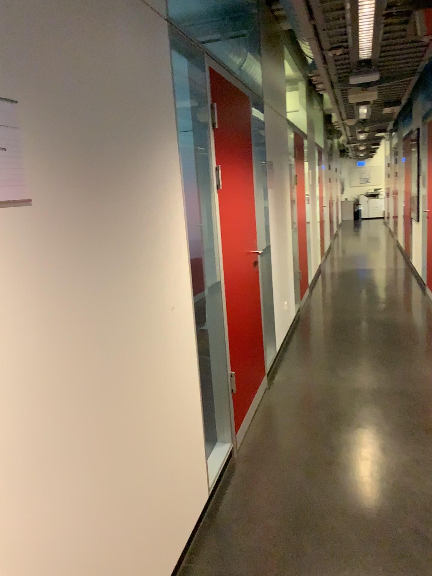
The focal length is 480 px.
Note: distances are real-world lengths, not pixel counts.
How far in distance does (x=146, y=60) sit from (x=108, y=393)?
1157 mm

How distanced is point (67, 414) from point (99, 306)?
1.02 feet

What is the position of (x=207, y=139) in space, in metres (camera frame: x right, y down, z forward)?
(-0.04, -0.75, 2.53)

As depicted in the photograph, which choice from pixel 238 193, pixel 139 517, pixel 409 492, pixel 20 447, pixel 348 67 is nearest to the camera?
pixel 20 447

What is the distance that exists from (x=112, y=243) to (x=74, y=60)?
1.65 ft

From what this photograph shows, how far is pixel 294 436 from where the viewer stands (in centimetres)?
288

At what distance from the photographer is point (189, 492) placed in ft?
6.78

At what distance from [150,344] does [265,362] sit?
7.18ft

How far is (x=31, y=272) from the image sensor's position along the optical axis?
1.08 m

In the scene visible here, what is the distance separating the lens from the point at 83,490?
1.26 m

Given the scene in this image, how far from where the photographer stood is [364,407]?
3.18 meters

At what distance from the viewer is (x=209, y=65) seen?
2.53m

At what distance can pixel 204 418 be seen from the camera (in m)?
2.49

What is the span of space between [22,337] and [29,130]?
46 centimetres

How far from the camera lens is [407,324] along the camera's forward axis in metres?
4.95

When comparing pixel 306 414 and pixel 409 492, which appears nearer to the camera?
pixel 409 492

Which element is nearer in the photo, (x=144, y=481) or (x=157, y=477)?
(x=144, y=481)

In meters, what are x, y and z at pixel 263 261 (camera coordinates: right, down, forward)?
(0.37, -0.16, 3.69)

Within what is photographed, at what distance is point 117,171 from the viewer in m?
1.48

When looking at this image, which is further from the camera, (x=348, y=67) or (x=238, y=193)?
(x=348, y=67)

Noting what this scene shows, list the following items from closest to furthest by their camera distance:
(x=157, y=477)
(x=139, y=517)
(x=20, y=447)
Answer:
(x=20, y=447)
(x=139, y=517)
(x=157, y=477)

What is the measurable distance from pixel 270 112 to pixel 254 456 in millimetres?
2758

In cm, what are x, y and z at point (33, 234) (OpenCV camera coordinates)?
(-41, -11, 109)
